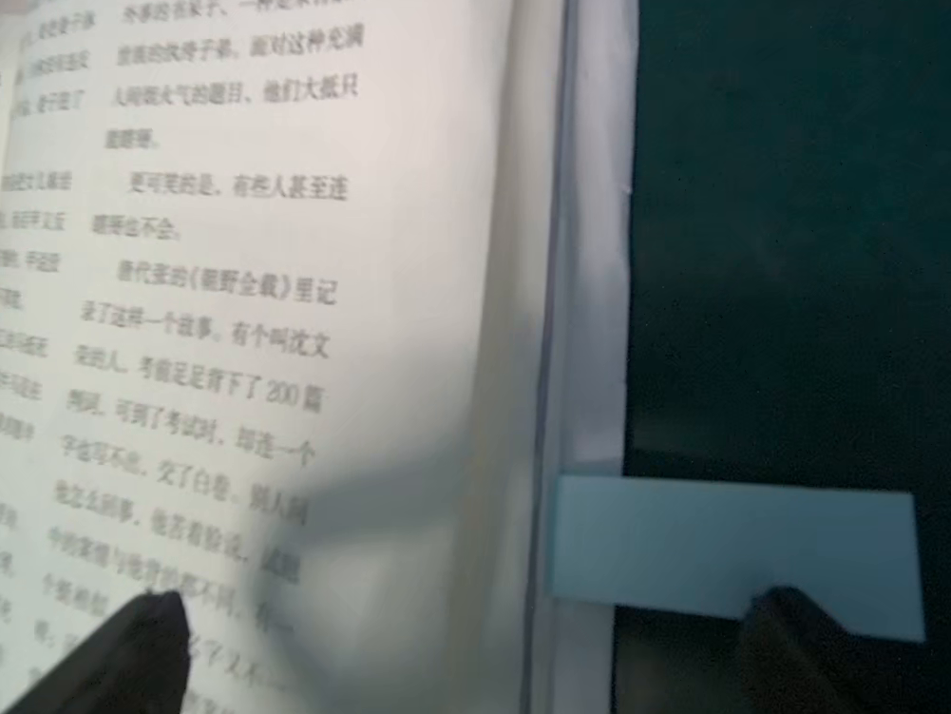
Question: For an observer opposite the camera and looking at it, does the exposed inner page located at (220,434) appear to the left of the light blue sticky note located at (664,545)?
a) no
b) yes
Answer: a

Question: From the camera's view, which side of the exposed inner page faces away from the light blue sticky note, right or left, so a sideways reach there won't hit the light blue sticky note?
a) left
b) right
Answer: a

